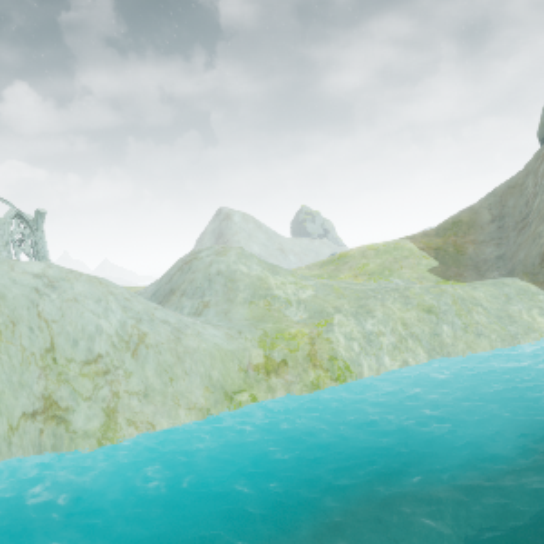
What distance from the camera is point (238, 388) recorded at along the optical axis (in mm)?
29438

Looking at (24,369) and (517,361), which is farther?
(517,361)

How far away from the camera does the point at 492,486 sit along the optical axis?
2565cm

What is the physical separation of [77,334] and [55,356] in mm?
1470

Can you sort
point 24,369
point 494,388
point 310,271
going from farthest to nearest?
point 310,271, point 494,388, point 24,369

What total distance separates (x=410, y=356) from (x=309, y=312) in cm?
672

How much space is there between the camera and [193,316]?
36161 mm

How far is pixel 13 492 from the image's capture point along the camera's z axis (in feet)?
80.7

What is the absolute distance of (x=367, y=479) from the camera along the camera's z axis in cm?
2609

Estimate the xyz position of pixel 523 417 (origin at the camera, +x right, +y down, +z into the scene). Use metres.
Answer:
(13.35, 7.81, 28.93)

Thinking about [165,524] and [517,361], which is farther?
[517,361]

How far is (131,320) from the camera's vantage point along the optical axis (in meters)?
29.8

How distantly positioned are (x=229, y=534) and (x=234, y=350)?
10617mm

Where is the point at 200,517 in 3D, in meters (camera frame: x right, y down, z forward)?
(-2.81, 9.89, 22.35)

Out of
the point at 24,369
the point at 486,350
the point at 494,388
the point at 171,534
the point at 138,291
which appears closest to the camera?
the point at 171,534

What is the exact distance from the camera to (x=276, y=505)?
931 inches

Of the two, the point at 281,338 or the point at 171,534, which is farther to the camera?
the point at 281,338

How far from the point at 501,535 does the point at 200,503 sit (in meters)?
13.8

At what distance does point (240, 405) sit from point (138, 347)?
576cm

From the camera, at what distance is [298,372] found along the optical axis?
100ft

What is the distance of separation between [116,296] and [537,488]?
23.1m

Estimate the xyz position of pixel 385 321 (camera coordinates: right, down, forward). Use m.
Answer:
(6.90, 3.17, 34.28)

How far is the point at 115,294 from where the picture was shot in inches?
1214
